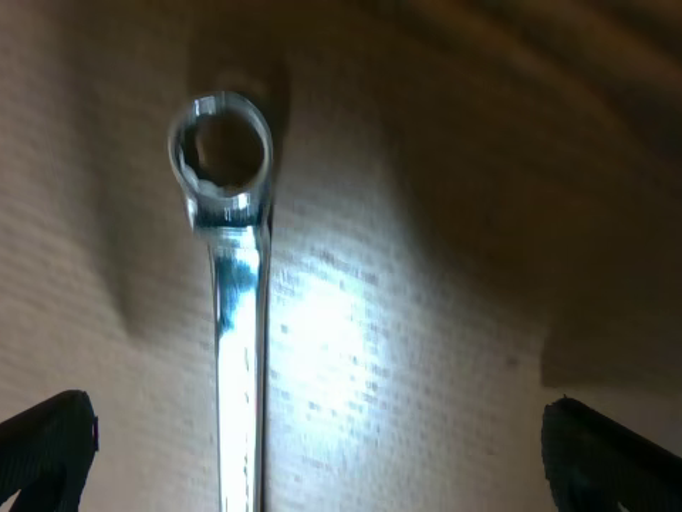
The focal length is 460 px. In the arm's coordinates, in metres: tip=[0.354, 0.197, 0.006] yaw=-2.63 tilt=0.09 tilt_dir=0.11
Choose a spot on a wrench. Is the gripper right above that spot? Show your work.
Wrench: at (226, 211)
Spot straight below the gripper: (323, 363)
Gap right in the picture ≈ -0.021 m
Gap up in the picture ≈ 0.039 m
Picture right, in the arm's axes = (cos(yaw), sin(yaw)) = (cos(-2.63), sin(-2.63)) = (-0.872, -0.490)
Picture up, in the arm's axes = (-sin(yaw), cos(yaw)) = (0.490, -0.872)
Move = gap right × picture right + gap up × picture up = -0.021 × (-0.872, -0.490) + 0.039 × (0.490, -0.872) = (0.037, -0.024) m
Target = tip + move = (0.354, 0.197) + (0.037, -0.024) = (0.391, 0.173) m
Length of the move = √(0.037² + (-0.024)²) = 0.044 m
Lined up (within 0.02 m)? 0.044 ≥ 0.02, so no
